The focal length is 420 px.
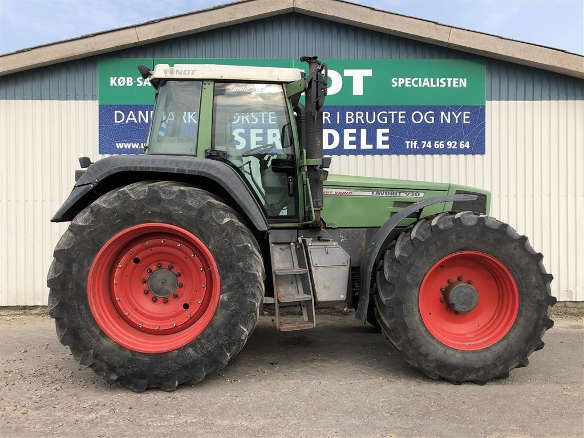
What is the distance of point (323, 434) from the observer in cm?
257

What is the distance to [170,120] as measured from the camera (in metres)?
3.66

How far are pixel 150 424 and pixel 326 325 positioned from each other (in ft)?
9.59

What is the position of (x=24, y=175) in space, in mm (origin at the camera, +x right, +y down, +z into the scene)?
(-3847, -620, 5984)

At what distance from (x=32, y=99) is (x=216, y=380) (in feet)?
16.7

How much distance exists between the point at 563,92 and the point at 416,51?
2.25m

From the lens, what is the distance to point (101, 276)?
129 inches

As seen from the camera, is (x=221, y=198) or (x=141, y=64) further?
(x=141, y=64)

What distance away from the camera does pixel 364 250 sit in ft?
13.4

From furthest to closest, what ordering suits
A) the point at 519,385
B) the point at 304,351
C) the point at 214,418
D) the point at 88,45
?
the point at 88,45 > the point at 304,351 > the point at 519,385 > the point at 214,418

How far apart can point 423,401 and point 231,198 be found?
216 centimetres

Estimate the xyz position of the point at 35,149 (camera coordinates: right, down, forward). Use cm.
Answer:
(-371, -100, 601)

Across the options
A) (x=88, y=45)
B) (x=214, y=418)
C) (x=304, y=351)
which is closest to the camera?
(x=214, y=418)

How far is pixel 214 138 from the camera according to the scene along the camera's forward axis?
142 inches

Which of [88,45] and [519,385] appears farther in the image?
[88,45]

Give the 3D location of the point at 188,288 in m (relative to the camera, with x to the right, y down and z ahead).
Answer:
(-0.85, 0.57, 3.41)

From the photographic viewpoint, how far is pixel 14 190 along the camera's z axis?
19.6ft

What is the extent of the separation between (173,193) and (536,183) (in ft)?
17.8

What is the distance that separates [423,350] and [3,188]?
19.7ft

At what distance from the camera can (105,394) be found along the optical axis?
10.3 feet

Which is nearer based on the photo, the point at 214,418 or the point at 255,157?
the point at 214,418

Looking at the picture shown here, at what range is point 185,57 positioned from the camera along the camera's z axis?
240 inches

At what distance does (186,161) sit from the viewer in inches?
131
